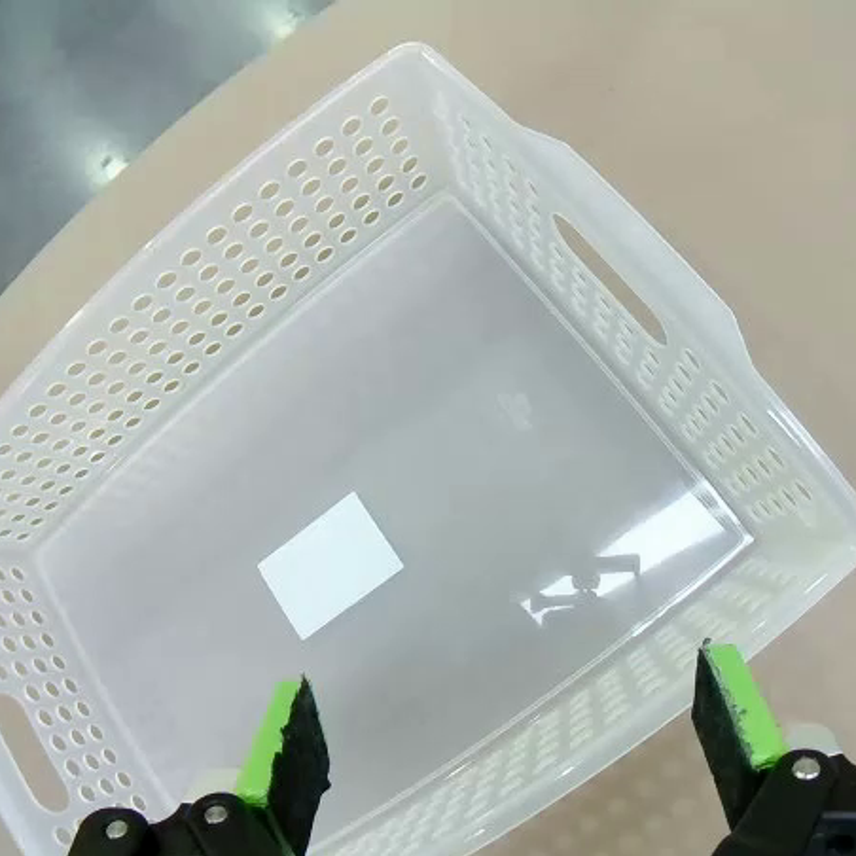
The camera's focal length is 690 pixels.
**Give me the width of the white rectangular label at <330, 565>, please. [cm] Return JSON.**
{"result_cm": 3.4}

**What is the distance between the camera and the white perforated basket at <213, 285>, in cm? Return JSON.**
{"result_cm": 23.2}

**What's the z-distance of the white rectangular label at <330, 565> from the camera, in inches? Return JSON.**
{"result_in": 10.0}

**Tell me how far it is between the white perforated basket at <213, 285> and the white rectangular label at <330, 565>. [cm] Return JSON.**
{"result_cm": 11.3}

